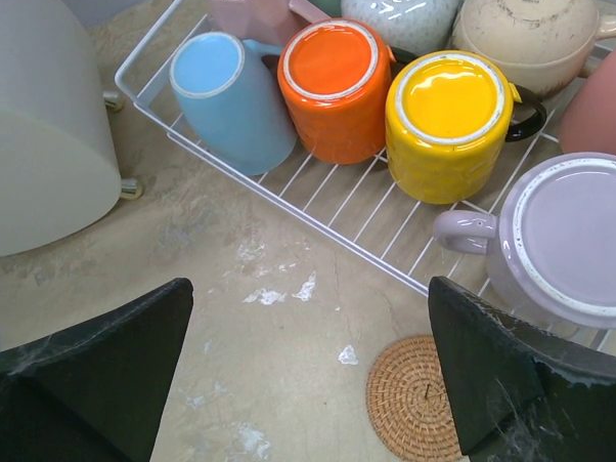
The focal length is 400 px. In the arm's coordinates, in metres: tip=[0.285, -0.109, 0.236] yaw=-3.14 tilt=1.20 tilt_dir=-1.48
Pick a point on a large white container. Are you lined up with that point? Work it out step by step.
Large white container: at (58, 174)
Where the gripper would land if it went straight down: (371, 333)
Gap right in the picture ≈ -0.247 m
Gap up in the picture ≈ 0.123 m
Picture right, in the arm's axes = (cos(yaw), sin(yaw)) = (cos(-3.14), sin(-3.14)) = (-1.000, -0.002)
Picture up, in the arm's axes = (-sin(yaw), cos(yaw)) = (0.002, -1.000)
Move = gap right × picture right + gap up × picture up = -0.247 × (-1.000, -0.002) + 0.123 × (0.002, -1.000) = (0.247, -0.123) m
Target = tip + move = (0.285, -0.109) + (0.247, -0.123) = (0.532, -0.232) m
Distance to move = √(0.247² + (-0.123)²) = 0.276 m
Lined up (within 0.02 m)? 0.276 ≥ 0.02, so no
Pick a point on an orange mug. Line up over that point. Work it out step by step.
Orange mug: at (334, 65)
Where the gripper would land if it went straight down: (371, 333)
Gap right in the picture ≈ -0.006 m
Gap up in the picture ≈ 0.175 m
Picture right, in the arm's axes = (cos(yaw), sin(yaw)) = (cos(-3.14), sin(-3.14)) = (-1.000, -0.002)
Picture up, in the arm's axes = (-sin(yaw), cos(yaw)) = (0.002, -1.000)
Move = gap right × picture right + gap up × picture up = -0.006 × (-1.000, -0.002) + 0.175 × (0.002, -1.000) = (0.006, -0.175) m
Target = tip + move = (0.285, -0.109) + (0.006, -0.175) = (0.291, -0.284) m
Distance to move = √(0.006² + (-0.175)²) = 0.175 m
Lined up already (within 0.02 m)? 0.175 ≥ 0.02, so no
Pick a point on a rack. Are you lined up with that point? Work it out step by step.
Rack: at (352, 203)
Where the gripper would land if it went straight down: (371, 333)
Gap right in the picture ≈ -0.014 m
Gap up in the picture ≈ 0.122 m
Picture right, in the arm's axes = (cos(yaw), sin(yaw)) = (cos(-3.14), sin(-3.14)) = (-1.000, -0.002)
Picture up, in the arm's axes = (-sin(yaw), cos(yaw)) = (0.002, -1.000)
Move = gap right × picture right + gap up × picture up = -0.014 × (-1.000, -0.002) + 0.122 × (0.002, -1.000) = (0.014, -0.122) m
Target = tip + move = (0.285, -0.109) + (0.014, -0.122) = (0.299, -0.231) m
Distance to move = √(0.014² + (-0.122)²) = 0.123 m
Lined up (within 0.02 m)? 0.123 ≥ 0.02, so no
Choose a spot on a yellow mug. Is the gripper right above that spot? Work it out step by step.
Yellow mug: at (450, 100)
Where the gripper would land if it went straight down: (371, 333)
Gap right in the picture ≈ 0.071 m
Gap up in the picture ≈ 0.135 m
Picture right, in the arm's axes = (cos(yaw), sin(yaw)) = (cos(-3.14), sin(-3.14)) = (-1.000, -0.002)
Picture up, in the arm's axes = (-sin(yaw), cos(yaw)) = (0.002, -1.000)
Move = gap right × picture right + gap up × picture up = 0.071 × (-1.000, -0.002) + 0.135 × (0.002, -1.000) = (-0.071, -0.135) m
Target = tip + move = (0.285, -0.109) + (-0.071, -0.135) = (0.214, -0.244) m
Distance to move = √((-0.071)² + (-0.135)²) = 0.153 m
Lined up (within 0.02 m)? 0.153 ≥ 0.02, so no
